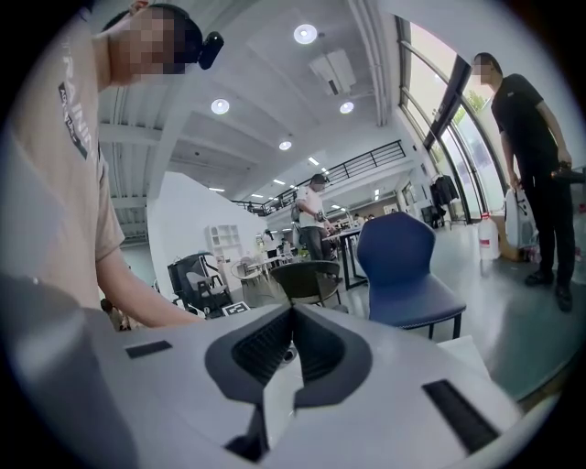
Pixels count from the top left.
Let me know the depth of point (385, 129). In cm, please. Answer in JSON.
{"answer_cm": 444.1}
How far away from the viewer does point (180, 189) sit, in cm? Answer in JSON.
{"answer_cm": 316.5}
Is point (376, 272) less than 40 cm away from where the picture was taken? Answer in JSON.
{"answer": false}
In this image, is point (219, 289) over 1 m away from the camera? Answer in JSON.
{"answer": true}
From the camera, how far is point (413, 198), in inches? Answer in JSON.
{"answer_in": 190.6}
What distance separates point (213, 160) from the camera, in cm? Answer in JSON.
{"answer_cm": 585.9}
